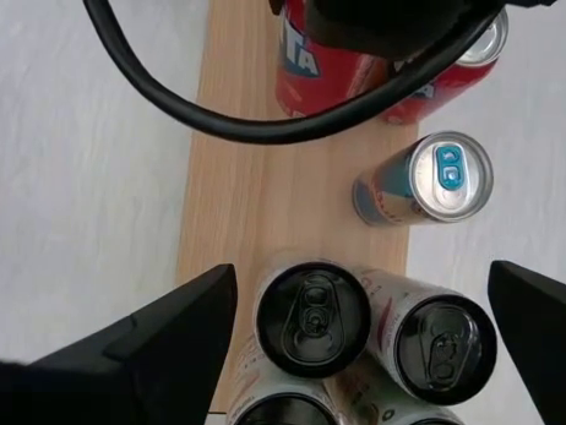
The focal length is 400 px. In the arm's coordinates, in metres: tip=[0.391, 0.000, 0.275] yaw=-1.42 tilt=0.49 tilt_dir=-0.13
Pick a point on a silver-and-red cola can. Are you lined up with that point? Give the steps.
Silver-and-red cola can: at (428, 185)
Where the gripper would land: (321, 279)
Gap right in the image ≈ 0.062 m
Gap up in the image ≈ 0.050 m
Image right, in the arm's axes = (cos(yaw), sin(yaw)) = (cos(-1.42), sin(-1.42)) = (0.150, -0.989)
Image up, in the arm's axes = (-sin(yaw), cos(yaw)) = (0.989, 0.150)
Move = gap right * image right + gap up * image up = 0.062 * (0.150, -0.989) + 0.050 * (0.989, 0.150) = (0.059, -0.054) m
Goal = tip + move = (0.391, 0.000) + (0.059, -0.054) = (0.450, -0.054) m
Distance to move = sqrt(0.059^2 + (-0.054)^2) = 0.080 m
Lined up (within 0.02 m)? 0.080 >= 0.02, so no
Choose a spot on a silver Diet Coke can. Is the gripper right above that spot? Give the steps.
Silver Diet Coke can: at (384, 415)
Where the gripper would land: (321, 279)
Gap right in the image ≈ 0.035 m
Gap up in the image ≈ -0.070 m
Image right, in the arm's axes = (cos(yaw), sin(yaw)) = (cos(-1.42), sin(-1.42)) = (0.150, -0.989)
Image up, in the arm's axes = (-sin(yaw), cos(yaw)) = (0.989, 0.150)
Move = gap right * image right + gap up * image up = 0.035 * (0.150, -0.989) + (-0.070) * (0.989, 0.150) = (-0.064, -0.045) m
Goal = tip + move = (0.391, 0.000) + (-0.064, -0.045) = (0.327, -0.045) m
Distance to move = sqrt((-0.064)^2 + (-0.045)^2) = 0.078 m
Lined up (within 0.02 m)? 0.078 >= 0.02, so no
